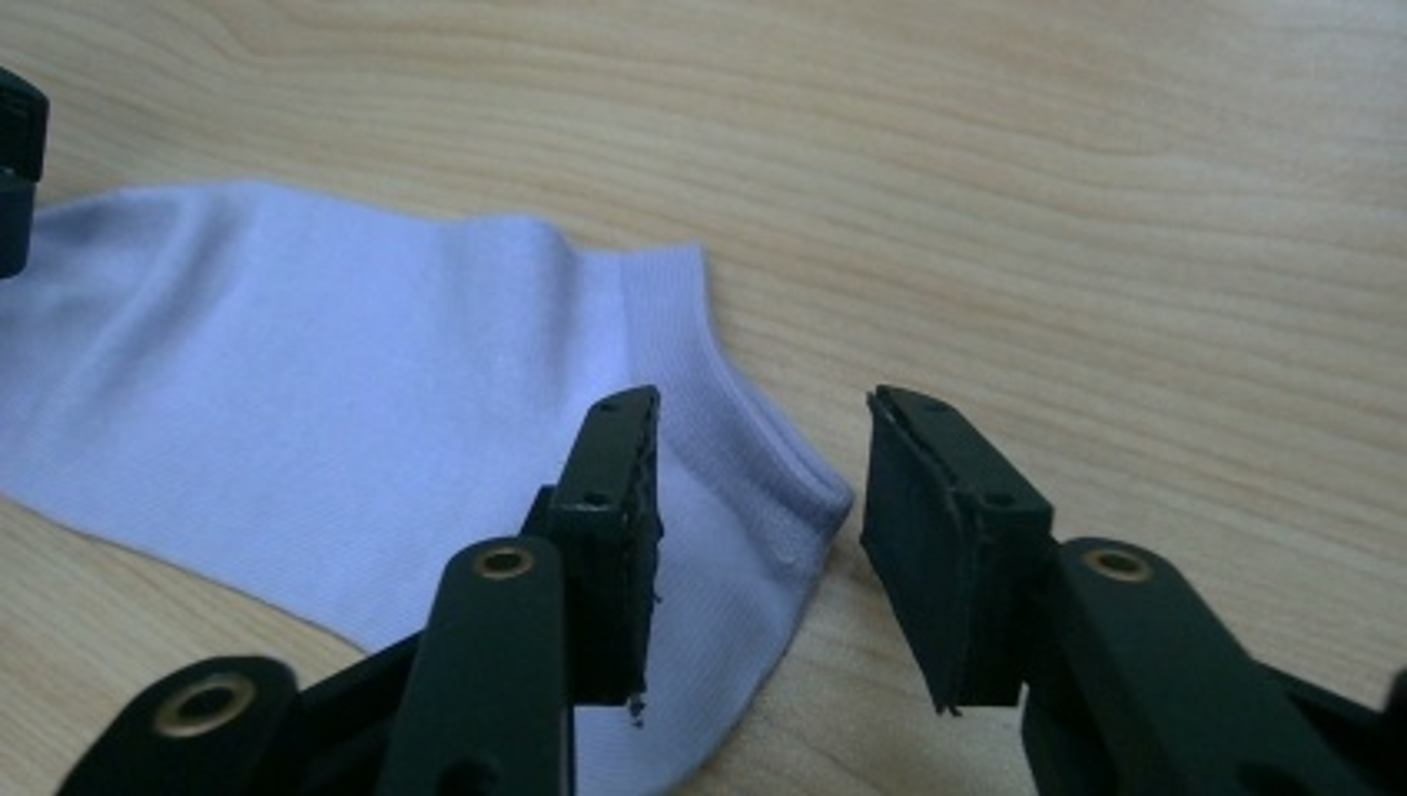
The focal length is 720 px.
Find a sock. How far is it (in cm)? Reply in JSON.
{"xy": [333, 399], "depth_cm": 13.8}
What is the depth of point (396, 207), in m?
0.163
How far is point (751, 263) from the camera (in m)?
0.147
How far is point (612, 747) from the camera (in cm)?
10.5
